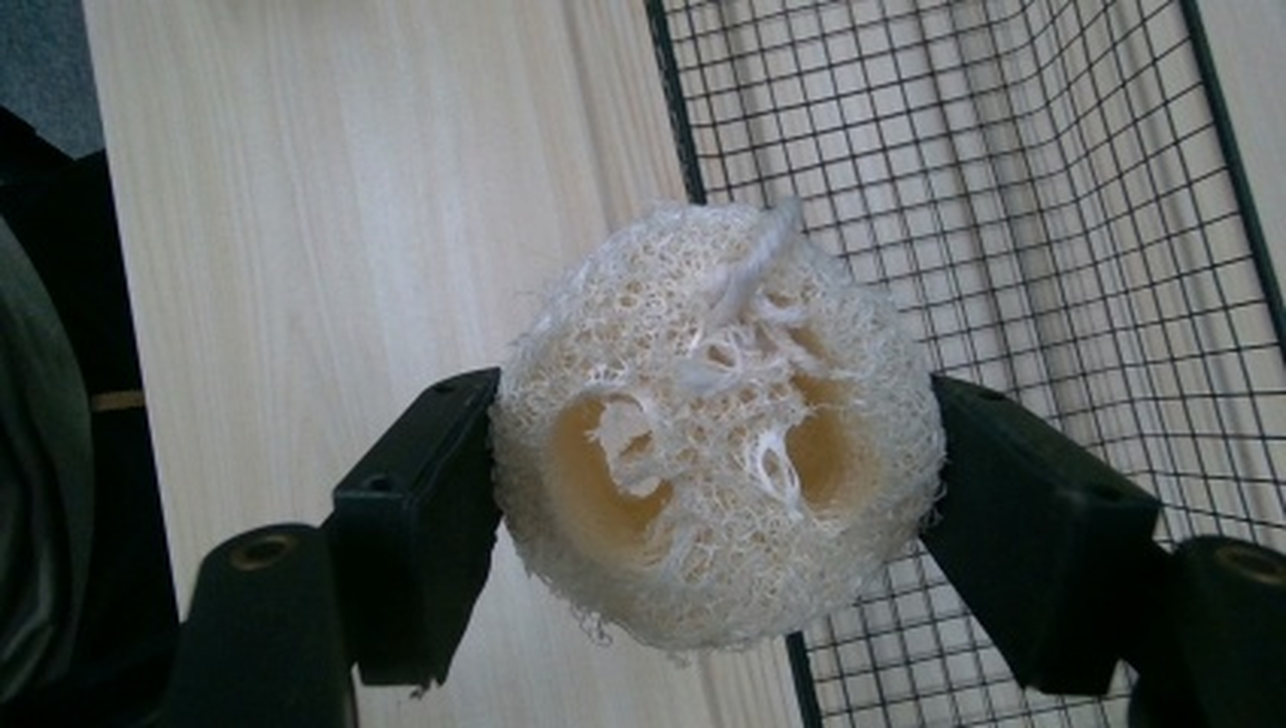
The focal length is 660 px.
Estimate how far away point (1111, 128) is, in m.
0.255
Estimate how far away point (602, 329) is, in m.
0.080
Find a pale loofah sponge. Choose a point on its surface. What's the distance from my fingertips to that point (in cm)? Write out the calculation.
Where the fingertips would meet: pixel (693, 402), depth ~ 11.2 cm
Pale loofah sponge: pixel (717, 429), depth ~ 7.8 cm
Ahead = object depth - fingertip depth = 7.8 - 11.2 = -3.4 cm
Right of the fingertips ~ 0.0 cm
Down from the fingertips ~ 0.1 cm
Distance = sqrt(ahead**2 + right**2 + down**2) = sqrt((-3.4)**2 + 0.0**2 + 0.1**2) = 3.4 cm
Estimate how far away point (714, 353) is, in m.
0.079
